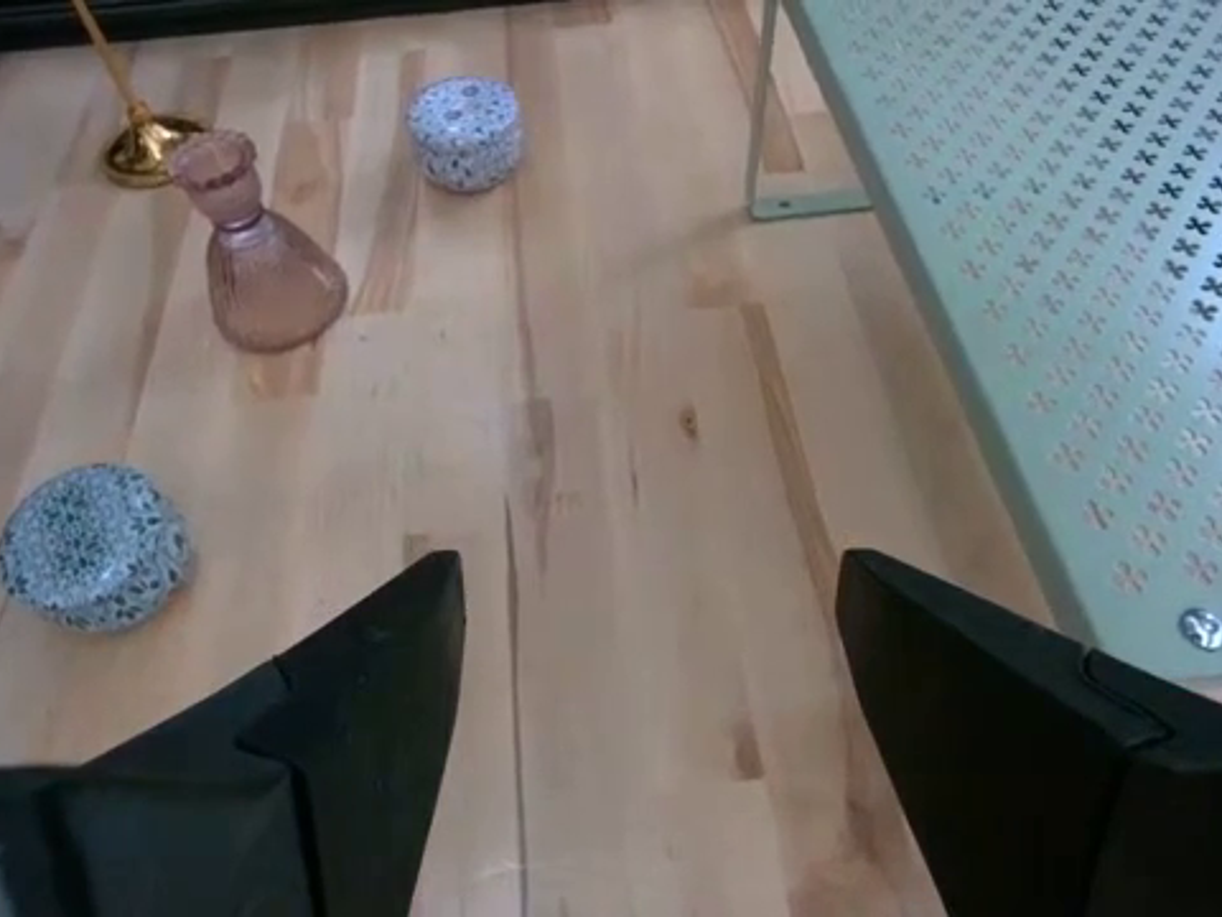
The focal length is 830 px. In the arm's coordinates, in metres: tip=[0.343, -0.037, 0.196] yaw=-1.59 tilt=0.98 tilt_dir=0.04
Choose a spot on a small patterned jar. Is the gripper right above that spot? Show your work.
Small patterned jar: at (462, 110)
Spot straight below the gripper: (678, 868)
Gap right in the image ~ -0.096 m
Gap up in the image ~ 0.361 m
Image right, in the arm's axes = (cos(yaw), sin(yaw)) = (cos(-1.59), sin(-1.59)) = (-0.019, -1.000)
Image up, in the arm's axes = (-sin(yaw), cos(yaw)) = (1.000, -0.019)
Move = gap right * image right + gap up * image up = -0.096 * (-0.019, -1.000) + 0.361 * (1.000, -0.019) = (0.363, 0.089) m
Goal = tip + move = (0.343, -0.037) + (0.363, 0.089) = (0.706, 0.052) m
Length of the move = sqrt(0.363**2 + 0.089**2) = 0.374 m
Lined up (within 0.02 m)? 0.374 >= 0.02, so no
